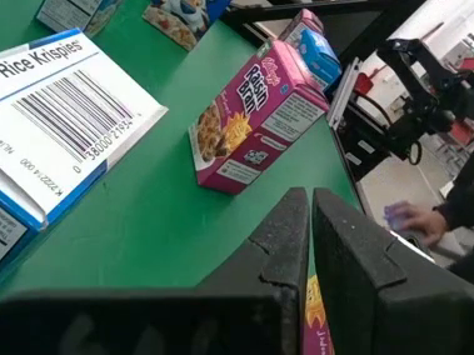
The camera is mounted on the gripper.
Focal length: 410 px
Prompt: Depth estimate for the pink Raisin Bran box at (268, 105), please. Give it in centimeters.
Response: 30.7 cm.

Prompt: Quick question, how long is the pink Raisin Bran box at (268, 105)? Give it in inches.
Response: I'd guess 5.1 in.

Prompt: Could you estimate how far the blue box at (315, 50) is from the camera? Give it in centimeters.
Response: Roughly 44.8 cm.

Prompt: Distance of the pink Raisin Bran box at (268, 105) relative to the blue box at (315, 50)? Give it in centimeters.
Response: Straight line: 16.6 cm.

